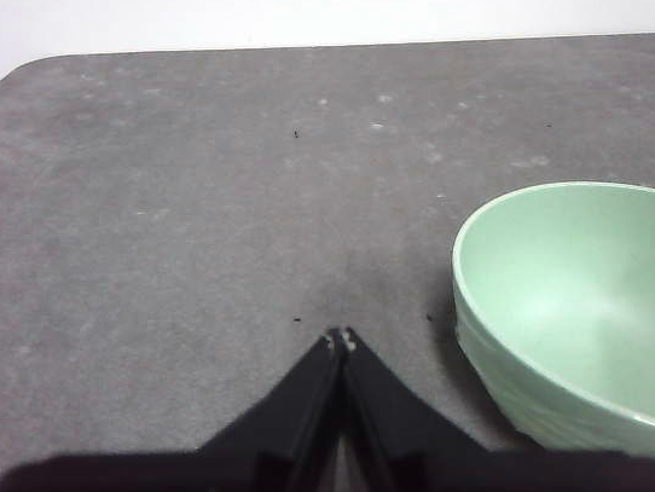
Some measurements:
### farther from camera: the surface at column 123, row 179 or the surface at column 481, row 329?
The surface at column 123, row 179.

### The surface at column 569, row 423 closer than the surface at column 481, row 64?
Yes.

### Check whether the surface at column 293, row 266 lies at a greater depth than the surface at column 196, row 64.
No.

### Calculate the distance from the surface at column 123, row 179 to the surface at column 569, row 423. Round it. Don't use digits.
Fifteen inches.

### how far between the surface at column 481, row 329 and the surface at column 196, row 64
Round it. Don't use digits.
Twenty-four inches.

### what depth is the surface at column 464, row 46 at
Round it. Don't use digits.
Twenty-nine inches.

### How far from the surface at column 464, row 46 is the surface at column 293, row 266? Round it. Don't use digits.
Twenty-one inches.

